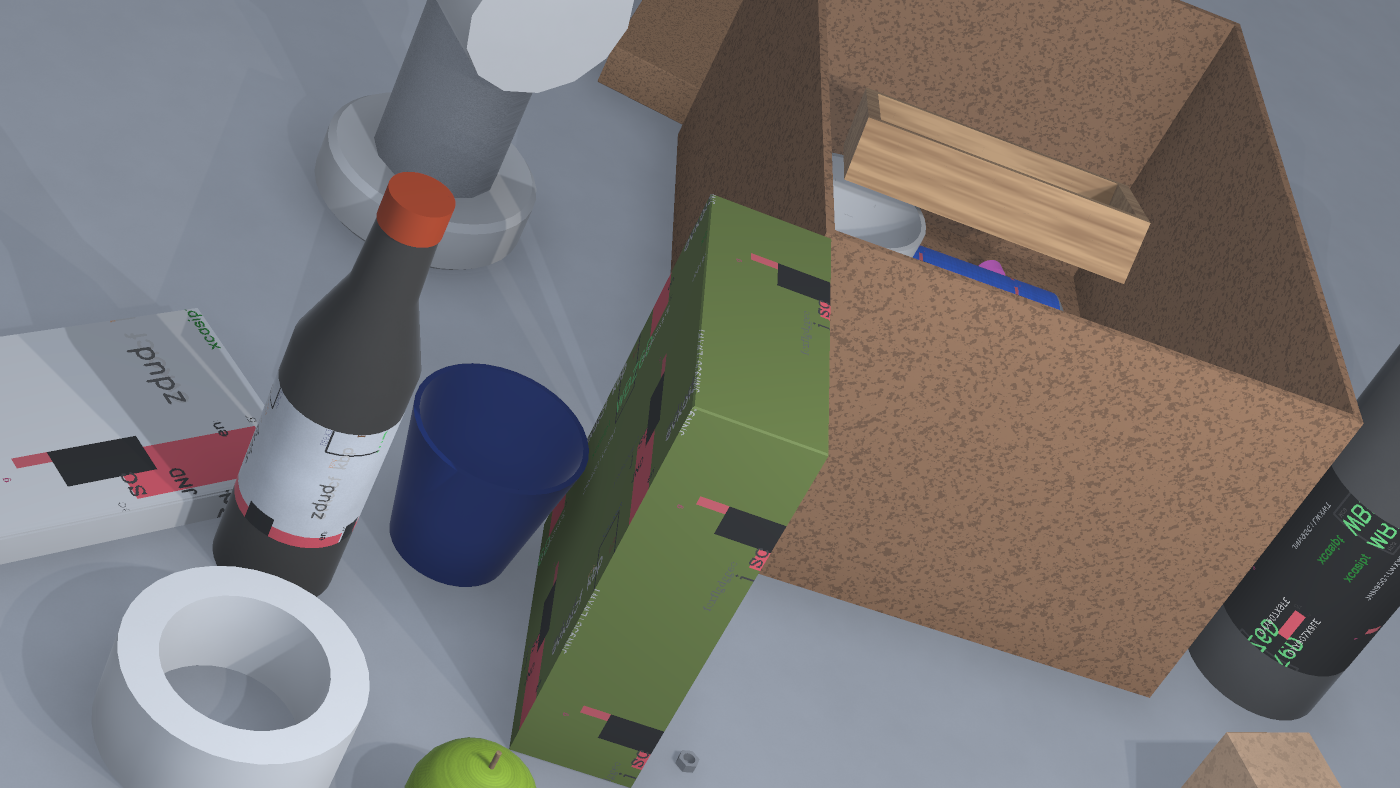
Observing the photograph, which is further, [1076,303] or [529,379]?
[1076,303]

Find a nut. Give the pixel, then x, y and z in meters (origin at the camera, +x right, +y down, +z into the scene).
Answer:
(689, 758), at (-0.005, 0.178, 1.143)

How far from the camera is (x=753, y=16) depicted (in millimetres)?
1451

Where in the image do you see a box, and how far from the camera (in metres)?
(679,492), 0.998 metres

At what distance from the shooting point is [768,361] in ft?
3.32

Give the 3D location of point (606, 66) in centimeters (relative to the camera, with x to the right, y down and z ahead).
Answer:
(-6.2, -21.9, 156.4)

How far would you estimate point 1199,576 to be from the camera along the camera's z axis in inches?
49.69

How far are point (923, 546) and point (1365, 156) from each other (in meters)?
0.89

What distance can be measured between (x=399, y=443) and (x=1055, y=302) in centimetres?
44.1

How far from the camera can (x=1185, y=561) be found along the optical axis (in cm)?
125.5

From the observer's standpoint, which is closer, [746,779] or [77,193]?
[746,779]

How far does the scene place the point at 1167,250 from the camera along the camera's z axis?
4.875ft

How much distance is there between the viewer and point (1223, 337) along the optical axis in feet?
4.49

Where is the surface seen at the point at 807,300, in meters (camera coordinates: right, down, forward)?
(0.049, -0.042, 1.060)

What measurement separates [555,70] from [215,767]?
47.3cm

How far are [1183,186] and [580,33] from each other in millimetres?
437

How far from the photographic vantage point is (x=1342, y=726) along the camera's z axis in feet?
4.51

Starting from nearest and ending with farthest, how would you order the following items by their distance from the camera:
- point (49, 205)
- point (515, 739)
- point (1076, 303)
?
point (515, 739) → point (49, 205) → point (1076, 303)

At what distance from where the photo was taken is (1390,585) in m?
1.28
